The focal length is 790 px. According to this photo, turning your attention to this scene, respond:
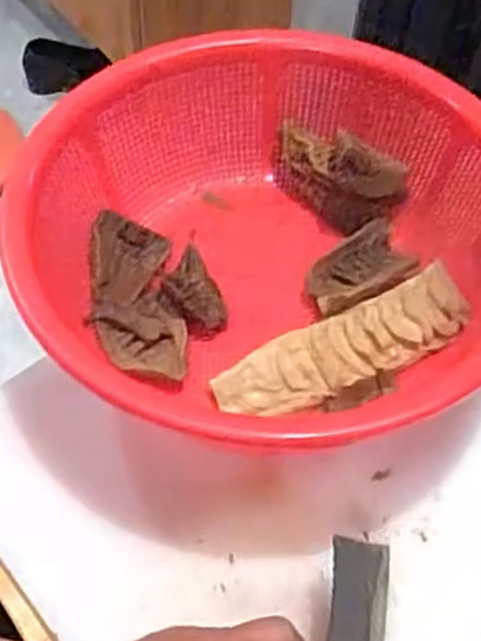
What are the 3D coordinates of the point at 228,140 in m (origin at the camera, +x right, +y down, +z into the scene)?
(-0.010, -0.139, 0.598)

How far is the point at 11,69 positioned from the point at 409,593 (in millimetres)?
1397

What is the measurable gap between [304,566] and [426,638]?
0.076 metres

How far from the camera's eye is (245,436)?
38.3cm

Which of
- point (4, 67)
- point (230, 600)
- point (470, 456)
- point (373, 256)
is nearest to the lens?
point (230, 600)

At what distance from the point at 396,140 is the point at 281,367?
193 mm

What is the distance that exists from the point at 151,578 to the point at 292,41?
0.373 meters

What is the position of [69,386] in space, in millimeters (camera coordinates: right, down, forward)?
(-116, 45, 538)

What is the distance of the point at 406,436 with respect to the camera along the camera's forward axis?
496mm

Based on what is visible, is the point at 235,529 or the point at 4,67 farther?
the point at 4,67

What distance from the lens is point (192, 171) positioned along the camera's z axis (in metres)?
0.607

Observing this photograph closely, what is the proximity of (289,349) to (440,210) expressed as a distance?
0.517 feet

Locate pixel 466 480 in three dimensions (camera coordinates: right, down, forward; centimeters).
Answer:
(14.0, 9.8, 49.5)

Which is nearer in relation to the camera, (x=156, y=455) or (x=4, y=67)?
(x=156, y=455)

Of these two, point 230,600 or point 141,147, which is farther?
point 141,147

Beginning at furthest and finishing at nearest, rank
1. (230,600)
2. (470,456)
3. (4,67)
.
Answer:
1. (4,67)
2. (470,456)
3. (230,600)

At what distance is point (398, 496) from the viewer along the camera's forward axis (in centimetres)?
49.5

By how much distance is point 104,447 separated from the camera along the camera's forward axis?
1.693 ft

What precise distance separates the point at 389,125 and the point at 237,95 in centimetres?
11.5

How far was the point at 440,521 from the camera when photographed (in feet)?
1.585

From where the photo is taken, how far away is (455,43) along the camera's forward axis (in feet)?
4.862

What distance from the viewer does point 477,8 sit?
55.50 inches

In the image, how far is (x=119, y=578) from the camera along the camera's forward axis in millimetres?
463
